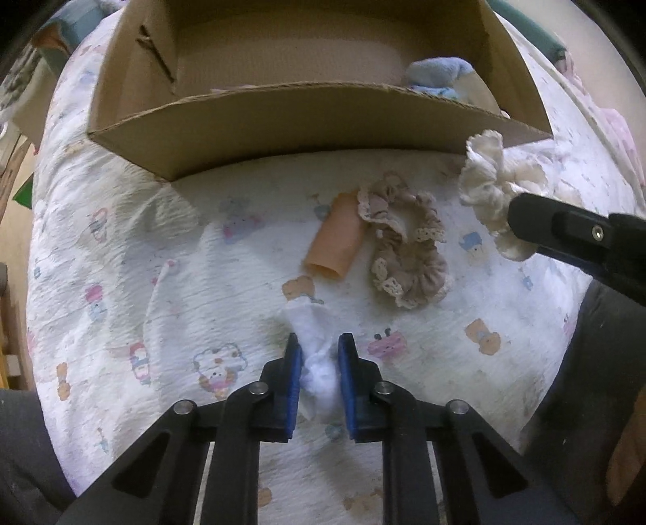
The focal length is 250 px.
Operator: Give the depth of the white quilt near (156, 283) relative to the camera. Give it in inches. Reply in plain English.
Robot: The white quilt lies at roughly 4.7 inches from the camera.
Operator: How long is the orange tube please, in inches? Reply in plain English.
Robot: At its longest, the orange tube measures roughly 1.8 inches.
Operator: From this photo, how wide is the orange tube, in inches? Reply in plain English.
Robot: The orange tube is approximately 1.0 inches in width.
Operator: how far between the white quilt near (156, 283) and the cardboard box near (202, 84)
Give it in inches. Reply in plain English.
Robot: The straight-line distance between the white quilt near (156, 283) and the cardboard box near (202, 84) is 6.2 inches.
